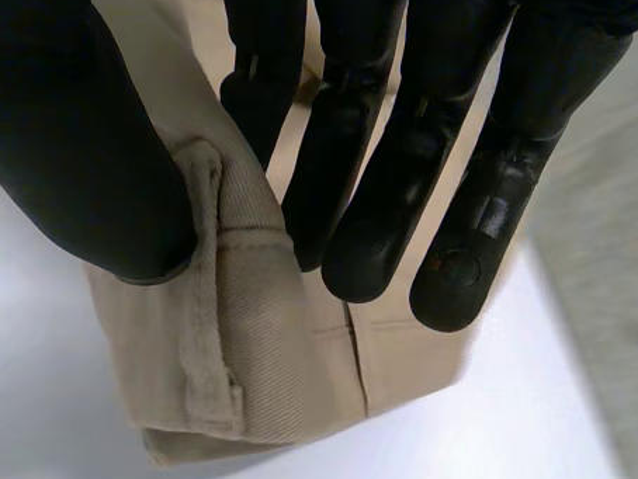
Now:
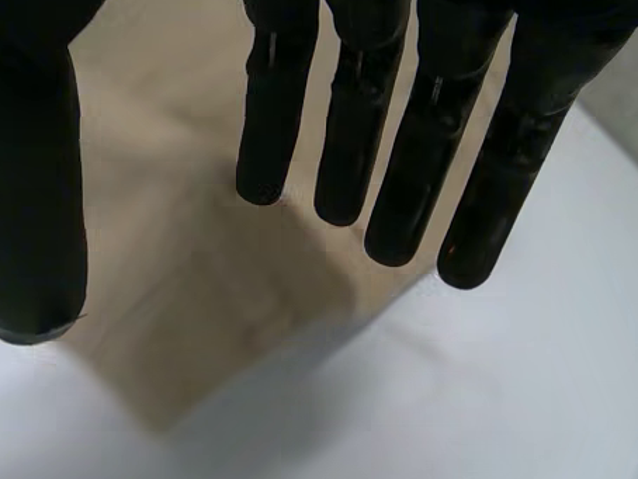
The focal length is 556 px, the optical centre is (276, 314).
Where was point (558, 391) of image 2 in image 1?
out of view
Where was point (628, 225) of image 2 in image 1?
[517, 390]
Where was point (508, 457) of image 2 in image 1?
out of view
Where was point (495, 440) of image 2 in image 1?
out of view
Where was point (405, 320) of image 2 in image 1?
out of view
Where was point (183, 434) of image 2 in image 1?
out of view
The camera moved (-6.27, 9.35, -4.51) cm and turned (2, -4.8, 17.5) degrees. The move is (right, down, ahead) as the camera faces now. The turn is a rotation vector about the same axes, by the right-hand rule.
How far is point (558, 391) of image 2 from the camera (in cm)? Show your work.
Match in image 1: out of view, so can't triangulate
Depth ≈ 32.3 cm
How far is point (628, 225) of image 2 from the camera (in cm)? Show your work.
Match in image 1: (517, 390)
Lens distortion: small
With the camera's turn undone = (517, 390) rotated by (-2, 4.8, -17.5) degrees = (590, 326)
Shift in y = 326 - 225 = 101 px
Pixels from centre = 326 - 314 = 12 px
Depth = (focal length × move down - pixels from centre × move ahead) / shift = (556 × 9.35 - 12 × (-4.51)) / 101 = (5198.6 - (-54.12)) / 101 = 5252.72 / 101 = 52.0 cm
